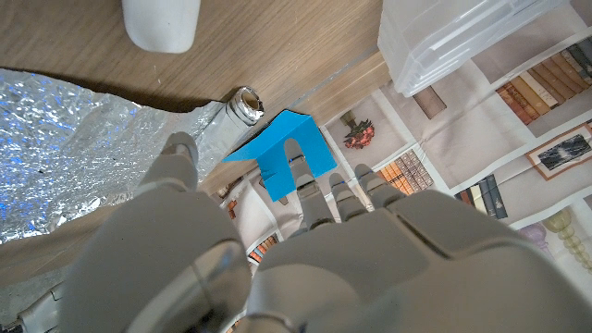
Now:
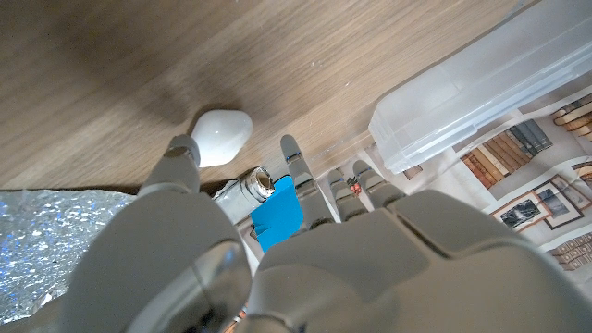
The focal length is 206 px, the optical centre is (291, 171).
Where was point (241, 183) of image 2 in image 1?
[226, 105]
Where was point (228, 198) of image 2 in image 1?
[215, 123]
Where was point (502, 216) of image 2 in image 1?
[541, 156]
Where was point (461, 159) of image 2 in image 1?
[496, 91]
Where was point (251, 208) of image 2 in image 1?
[239, 133]
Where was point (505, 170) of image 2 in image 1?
[553, 101]
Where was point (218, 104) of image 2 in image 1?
out of view
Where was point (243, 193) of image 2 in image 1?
[230, 116]
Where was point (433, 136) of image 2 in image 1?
[452, 26]
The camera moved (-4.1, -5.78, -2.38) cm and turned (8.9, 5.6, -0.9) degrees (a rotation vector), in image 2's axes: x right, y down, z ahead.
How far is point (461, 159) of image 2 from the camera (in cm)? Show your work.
Match in image 1: (496, 91)
Lens distortion: small, but non-square pixels can throw off triangulation
Estimated depth ≈ 60.8 cm
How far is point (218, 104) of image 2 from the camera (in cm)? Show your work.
Match in image 1: out of view, so can't triangulate
Estimated depth ≈ 15.0 cm
